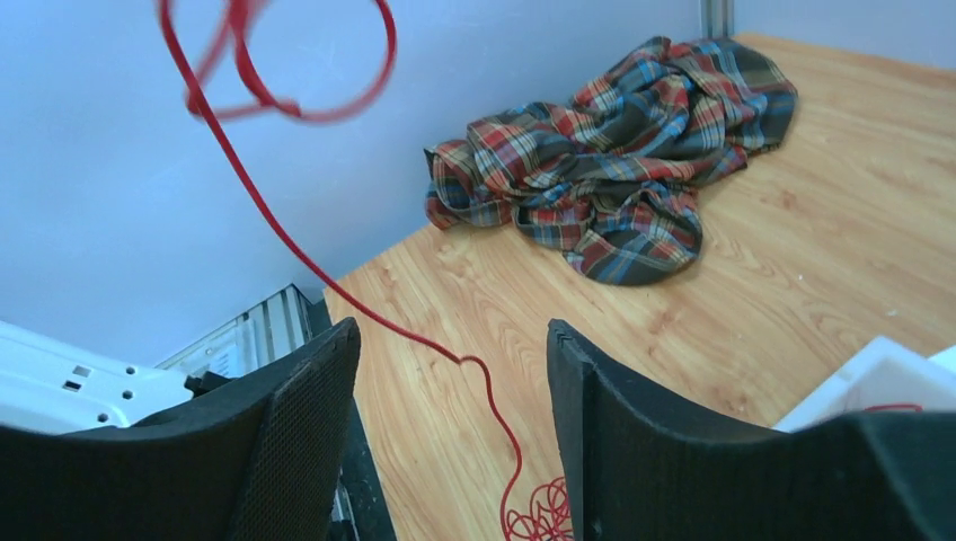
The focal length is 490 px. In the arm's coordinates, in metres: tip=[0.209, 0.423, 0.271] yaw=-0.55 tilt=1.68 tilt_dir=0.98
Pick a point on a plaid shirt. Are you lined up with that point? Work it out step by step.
Plaid shirt: pixel (585, 169)
Going straight down, the gripper lands: below the picture
Offset right in the picture ~ 0.061 m
Offset up in the picture ~ 0.332 m
Picture right, in the arm's axes = (cos(yaw), sin(yaw)) = (cos(-0.55), sin(-0.55)) = (0.853, -0.523)
Picture up, in the arm's axes = (-sin(yaw), cos(yaw)) = (0.523, 0.853)
Move = offset right * picture right + offset up * picture up = 0.061 * (0.853, -0.523) + 0.332 * (0.523, 0.853) = (0.226, 0.251) m
Target = tip + move = (0.209, 0.423) + (0.226, 0.251) = (0.435, 0.674) m
Length of the move = sqrt(0.226**2 + 0.251**2) = 0.338 m
Lined up (within 0.02 m)? 0.338 >= 0.02, so no
